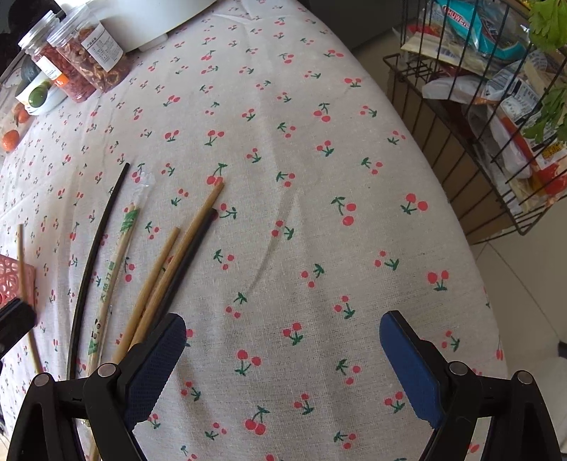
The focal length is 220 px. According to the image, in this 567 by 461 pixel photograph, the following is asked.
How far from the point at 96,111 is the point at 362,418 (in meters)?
0.383

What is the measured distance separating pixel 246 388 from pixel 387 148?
0.169 metres

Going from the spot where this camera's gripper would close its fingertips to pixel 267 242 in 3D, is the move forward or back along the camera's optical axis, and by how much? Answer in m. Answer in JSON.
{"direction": "forward", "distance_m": 0.023}

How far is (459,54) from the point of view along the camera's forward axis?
0.183 m

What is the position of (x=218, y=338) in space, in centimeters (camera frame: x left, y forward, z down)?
(3.8, 14.1, 5.8)

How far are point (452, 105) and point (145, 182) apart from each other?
0.359m

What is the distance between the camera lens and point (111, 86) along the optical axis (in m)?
0.234

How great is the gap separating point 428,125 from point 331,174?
259 mm

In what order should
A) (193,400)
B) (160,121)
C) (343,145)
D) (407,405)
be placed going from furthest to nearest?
(160,121)
(343,145)
(193,400)
(407,405)

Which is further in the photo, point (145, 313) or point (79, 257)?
point (79, 257)

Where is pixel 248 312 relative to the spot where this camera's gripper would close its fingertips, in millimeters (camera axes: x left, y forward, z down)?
(21, 13, 5)

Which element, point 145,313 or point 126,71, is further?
point 126,71

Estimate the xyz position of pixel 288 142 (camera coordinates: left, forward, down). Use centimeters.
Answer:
(-0.3, 16.9, -6.5)

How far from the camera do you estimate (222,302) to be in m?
0.146

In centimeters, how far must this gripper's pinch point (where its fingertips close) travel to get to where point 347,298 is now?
3.3

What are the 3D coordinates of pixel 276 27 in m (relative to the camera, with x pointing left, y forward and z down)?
(0.009, 0.214, -0.226)

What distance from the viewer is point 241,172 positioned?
0.169 metres

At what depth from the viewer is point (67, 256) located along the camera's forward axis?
0.179m

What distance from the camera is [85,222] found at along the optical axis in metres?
0.185

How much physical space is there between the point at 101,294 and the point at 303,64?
247 millimetres

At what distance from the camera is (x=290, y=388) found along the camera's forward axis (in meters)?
0.125

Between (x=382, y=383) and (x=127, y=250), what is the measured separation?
0.188 meters

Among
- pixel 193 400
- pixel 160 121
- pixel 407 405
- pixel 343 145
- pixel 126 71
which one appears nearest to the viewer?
pixel 407 405

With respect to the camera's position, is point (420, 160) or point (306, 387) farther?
point (420, 160)

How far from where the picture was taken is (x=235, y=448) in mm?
116

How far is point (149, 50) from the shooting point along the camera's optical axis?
246 millimetres

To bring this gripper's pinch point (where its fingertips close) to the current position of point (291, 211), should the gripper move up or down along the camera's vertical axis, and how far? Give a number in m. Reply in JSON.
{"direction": "up", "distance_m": 0.052}
